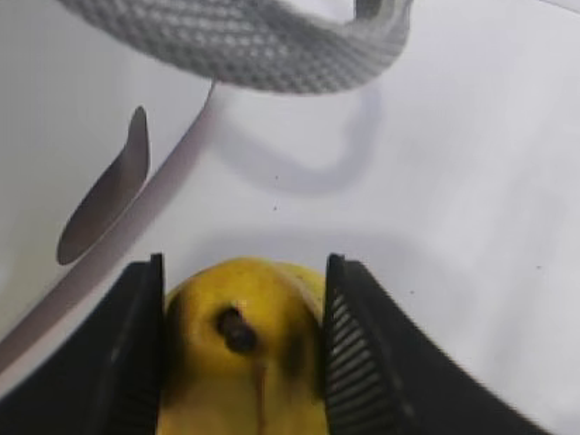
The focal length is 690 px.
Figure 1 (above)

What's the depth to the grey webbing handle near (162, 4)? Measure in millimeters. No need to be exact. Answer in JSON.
{"result_mm": 84}
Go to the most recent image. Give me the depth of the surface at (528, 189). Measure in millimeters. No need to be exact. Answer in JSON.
{"result_mm": 281}
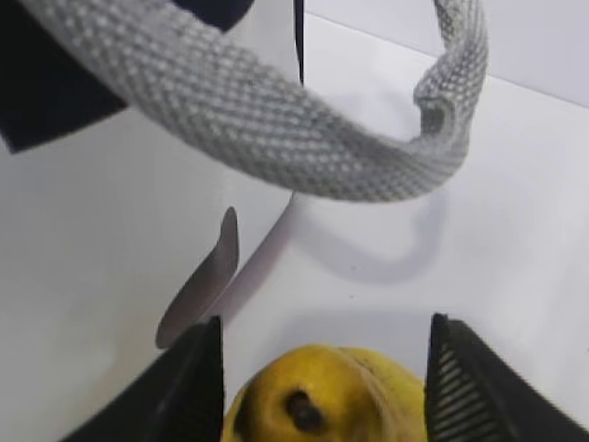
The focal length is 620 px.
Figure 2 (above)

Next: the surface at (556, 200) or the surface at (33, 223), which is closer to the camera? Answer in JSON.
{"result": "surface at (33, 223)"}
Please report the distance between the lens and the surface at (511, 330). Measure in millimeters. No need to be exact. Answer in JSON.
{"result_mm": 244}
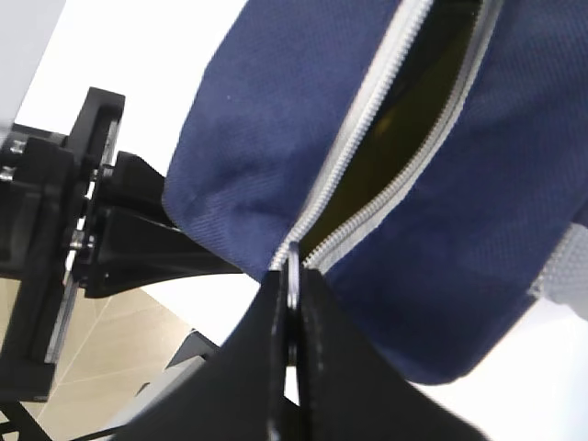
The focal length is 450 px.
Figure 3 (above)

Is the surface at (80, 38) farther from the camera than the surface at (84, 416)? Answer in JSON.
{"result": false}
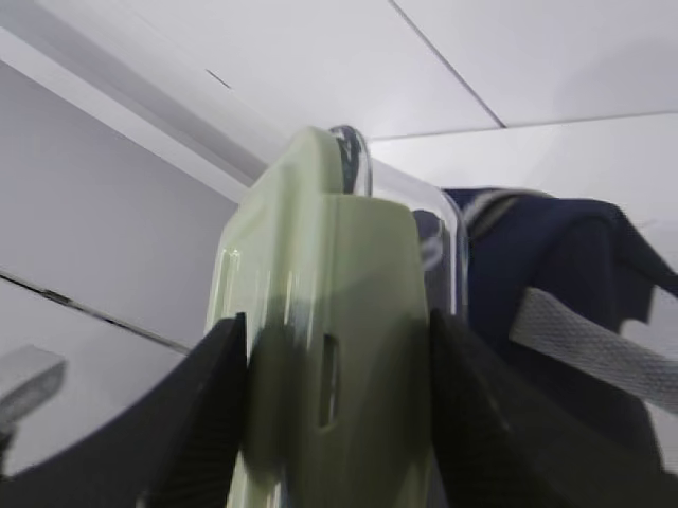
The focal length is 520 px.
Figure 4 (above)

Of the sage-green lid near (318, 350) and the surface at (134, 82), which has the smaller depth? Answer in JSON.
{"result": "sage-green lid near (318, 350)"}
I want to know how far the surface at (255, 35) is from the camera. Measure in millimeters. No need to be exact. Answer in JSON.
{"result_mm": 577}
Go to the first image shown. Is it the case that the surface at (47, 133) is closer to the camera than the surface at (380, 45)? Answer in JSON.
{"result": false}
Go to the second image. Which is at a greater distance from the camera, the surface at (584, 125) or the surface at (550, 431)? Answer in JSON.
{"result": "surface at (584, 125)"}
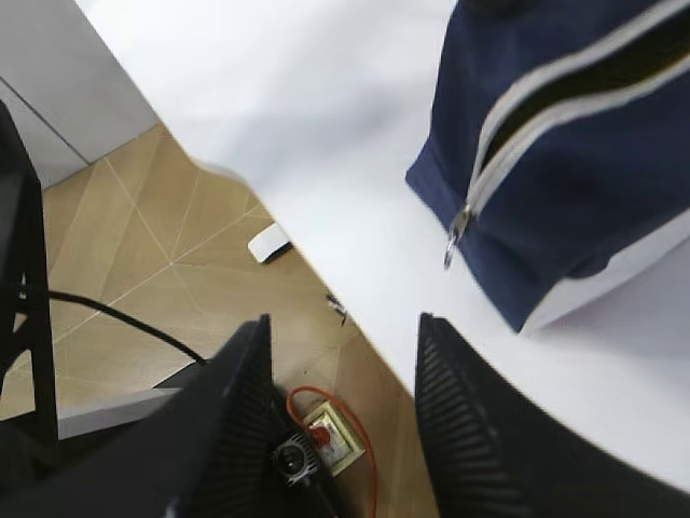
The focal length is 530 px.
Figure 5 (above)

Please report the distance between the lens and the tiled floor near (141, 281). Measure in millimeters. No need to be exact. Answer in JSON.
{"result_mm": 1239}
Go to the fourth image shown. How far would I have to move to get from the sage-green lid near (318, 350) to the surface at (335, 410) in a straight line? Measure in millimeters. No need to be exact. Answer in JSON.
{"result_mm": 12}
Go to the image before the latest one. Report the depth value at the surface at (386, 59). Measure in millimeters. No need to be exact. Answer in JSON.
{"result_mm": 518}
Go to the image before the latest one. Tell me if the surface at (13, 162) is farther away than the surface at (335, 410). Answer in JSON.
{"result": true}
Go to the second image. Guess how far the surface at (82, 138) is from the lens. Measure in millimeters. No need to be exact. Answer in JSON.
{"result_mm": 127}
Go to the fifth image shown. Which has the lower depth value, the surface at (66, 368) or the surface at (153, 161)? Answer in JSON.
{"result": "surface at (66, 368)"}
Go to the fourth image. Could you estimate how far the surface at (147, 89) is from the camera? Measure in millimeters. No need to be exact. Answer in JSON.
{"result_mm": 885}
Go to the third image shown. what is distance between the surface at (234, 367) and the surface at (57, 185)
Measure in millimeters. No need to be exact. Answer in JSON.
{"result_mm": 122}
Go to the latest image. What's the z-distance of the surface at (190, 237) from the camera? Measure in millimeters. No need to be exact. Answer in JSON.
{"result_mm": 1269}
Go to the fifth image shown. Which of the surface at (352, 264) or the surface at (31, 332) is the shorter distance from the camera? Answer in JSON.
{"result": "surface at (352, 264)"}
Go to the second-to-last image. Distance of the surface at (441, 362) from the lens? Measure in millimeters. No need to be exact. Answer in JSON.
{"result_mm": 103}
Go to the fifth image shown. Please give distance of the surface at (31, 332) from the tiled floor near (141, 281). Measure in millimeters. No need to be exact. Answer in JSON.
{"result_mm": 784}
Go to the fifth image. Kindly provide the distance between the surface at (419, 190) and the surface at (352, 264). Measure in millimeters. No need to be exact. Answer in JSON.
{"result_mm": 73}
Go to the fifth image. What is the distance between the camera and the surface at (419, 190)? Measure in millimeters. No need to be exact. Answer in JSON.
{"result_mm": 362}
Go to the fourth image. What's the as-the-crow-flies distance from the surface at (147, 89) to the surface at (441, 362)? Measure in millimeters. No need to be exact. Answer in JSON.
{"result_mm": 898}
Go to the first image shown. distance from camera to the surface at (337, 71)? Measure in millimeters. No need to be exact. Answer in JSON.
{"result_mm": 101}
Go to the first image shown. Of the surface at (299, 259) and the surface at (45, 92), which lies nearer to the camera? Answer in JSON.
{"result": "surface at (45, 92)"}
